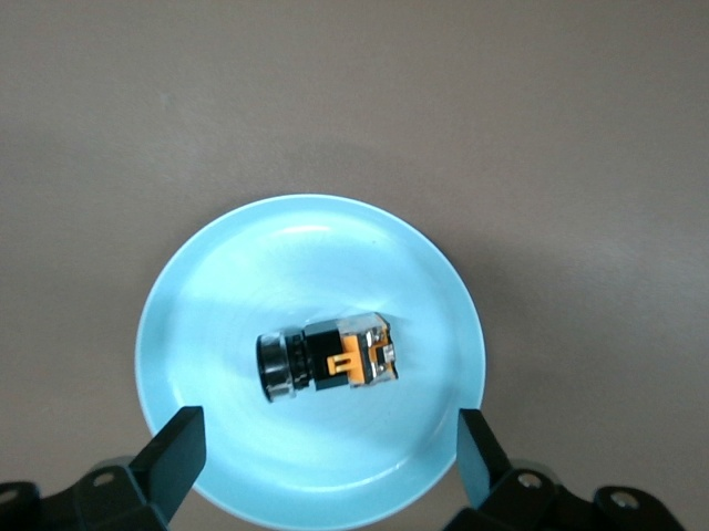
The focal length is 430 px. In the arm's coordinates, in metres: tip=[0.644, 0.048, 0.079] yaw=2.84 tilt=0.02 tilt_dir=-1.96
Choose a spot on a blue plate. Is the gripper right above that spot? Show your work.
Blue plate: at (221, 278)
Spot straight below the gripper: (336, 391)
Error right in the image ≈ -0.062 m
Error up in the image ≈ 0.054 m
Image right, in the arm's axes = (cos(yaw), sin(yaw)) = (cos(2.84), sin(2.84)) = (-0.955, 0.297)
Image up, in the arm's axes = (-sin(yaw), cos(yaw)) = (-0.297, -0.955)
Move = error right × image right + error up × image up = -0.062 × (-0.955, 0.297) + 0.054 × (-0.297, -0.955) = (0.043, -0.070) m
Goal = tip + move = (0.644, 0.048) + (0.043, -0.070) = (0.687, -0.022) m
Length of the move = √(0.043² + (-0.070)²) = 0.082 m
Lined up (within 0.02 m)? 0.082 ≥ 0.02, so no
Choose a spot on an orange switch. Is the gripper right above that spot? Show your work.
Orange switch: at (332, 361)
Spot straight below the gripper: (336, 391)
Error right in the image ≈ -0.002 m
Error up in the image ≈ 0.015 m
Image right, in the arm's axes = (cos(yaw), sin(yaw)) = (cos(2.84), sin(2.84)) = (-0.955, 0.297)
Image up, in the arm's axes = (-sin(yaw), cos(yaw)) = (-0.297, -0.955)
Move = error right × image right + error up × image up = -0.002 × (-0.955, 0.297) + 0.015 × (-0.297, -0.955) = (-0.003, -0.015) m
Goal = tip + move = (0.644, 0.048) + (-0.003, -0.015) = (0.641, 0.033) m
Length of the move = √((-0.003)² + (-0.015)²) = 0.015 m
Lined up (within 0.02 m)? 0.015 < 0.02, so yes
